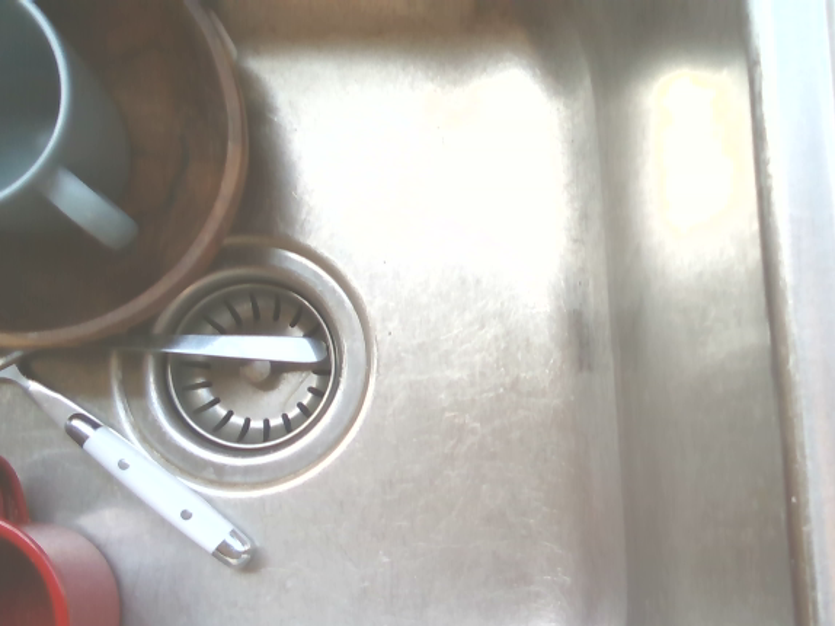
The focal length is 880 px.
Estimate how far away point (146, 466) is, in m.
0.402
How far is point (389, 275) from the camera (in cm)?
41.8
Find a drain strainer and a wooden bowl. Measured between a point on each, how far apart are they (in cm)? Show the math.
Drain strainer: at (237, 403), depth ≈ 41.9 cm
Wooden bowl: at (156, 54), depth ≈ 40.3 cm
Difference across the image ≈ 16.3 cm
Depth difference = 41.9 - 40.3 = 1.6 cm
Distance = √(difference across the image² + depth difference²) = √(16.3² + 1.6²) = 16.4 cm
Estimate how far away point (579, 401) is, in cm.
41.4
